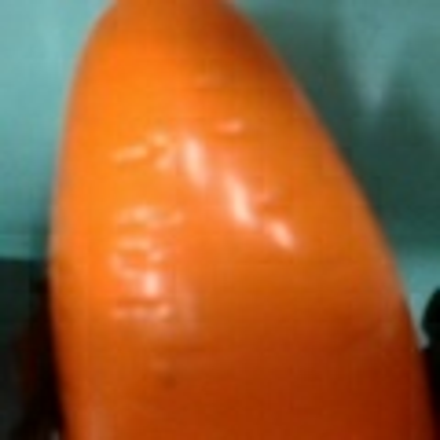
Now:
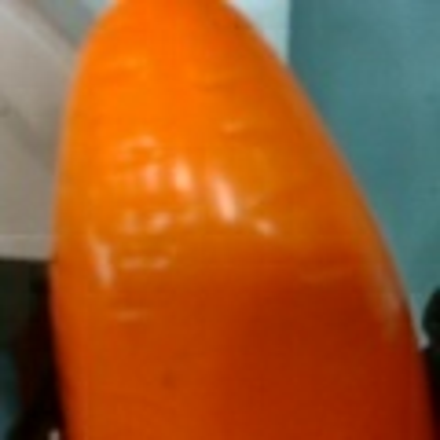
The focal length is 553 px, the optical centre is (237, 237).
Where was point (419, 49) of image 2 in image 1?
out of view
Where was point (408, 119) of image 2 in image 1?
out of view
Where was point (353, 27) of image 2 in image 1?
out of view
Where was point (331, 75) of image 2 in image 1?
out of view
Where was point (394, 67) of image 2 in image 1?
out of view
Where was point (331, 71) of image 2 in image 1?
out of view
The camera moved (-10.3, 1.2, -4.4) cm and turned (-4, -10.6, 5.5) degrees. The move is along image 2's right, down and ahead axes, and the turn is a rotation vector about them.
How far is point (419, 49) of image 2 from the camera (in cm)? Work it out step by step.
Match in image 1: out of view, so can't triangulate
Estimated depth ≈ 12.7 cm
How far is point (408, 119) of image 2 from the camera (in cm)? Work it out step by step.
Match in image 1: out of view, so can't triangulate
Estimated depth ≈ 12.9 cm
